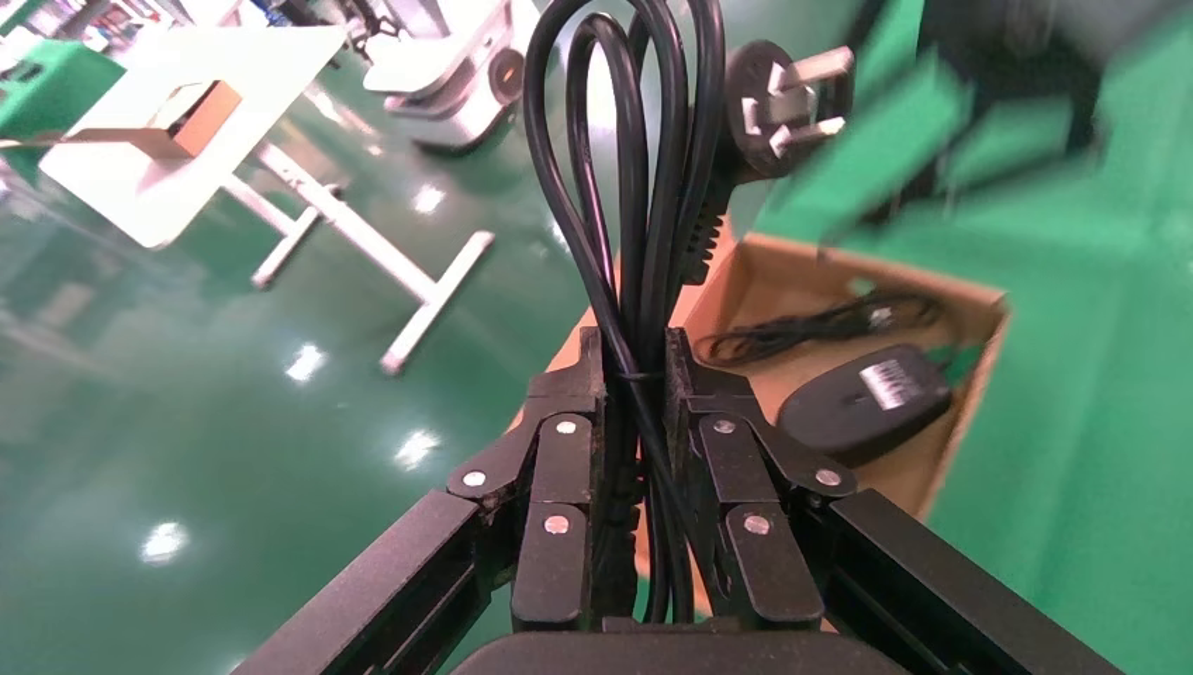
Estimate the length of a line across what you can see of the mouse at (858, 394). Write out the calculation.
True size ≈ 5.2 cm
Edge pixels: (843, 365), (887, 447)
Size in pixels = sqrt((887 - 843)^2 + (447 - 365)^2) = 93 px
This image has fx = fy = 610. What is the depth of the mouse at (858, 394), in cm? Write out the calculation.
Distance from the camera = focal length * true size / size in pixels = 610 * 5.2 / 93 = 34.1 cm
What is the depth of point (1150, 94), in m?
0.424
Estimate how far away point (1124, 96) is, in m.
0.430
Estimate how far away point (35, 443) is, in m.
2.310
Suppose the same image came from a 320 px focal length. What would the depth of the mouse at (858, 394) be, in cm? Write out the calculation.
Distance from the camera = focal length * true size / size in pixels = 320 * 5.2 / 93 = 17.9 cm
